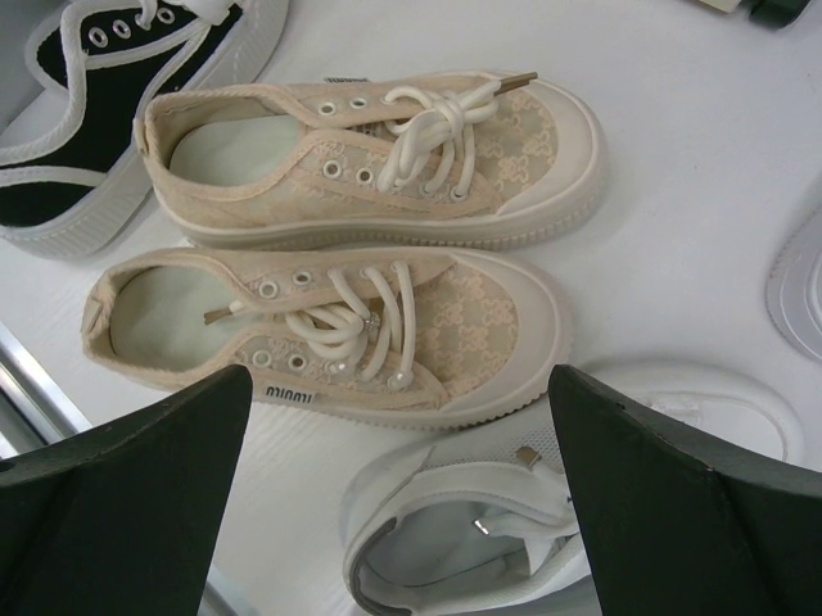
1. Stitching this image onto the left end of a panorama, would the shoe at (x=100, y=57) sit nearer the stitch line than the far edge?
no
2. Held up as a printed transparency and seen from its reverse side, which side of the shoe would the beige sneaker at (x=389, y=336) be on, right or left?
left
3. If a gradient fades the image to black at its bottom edge, which of the shoe or the beige sneaker would be dimmed more?
the beige sneaker
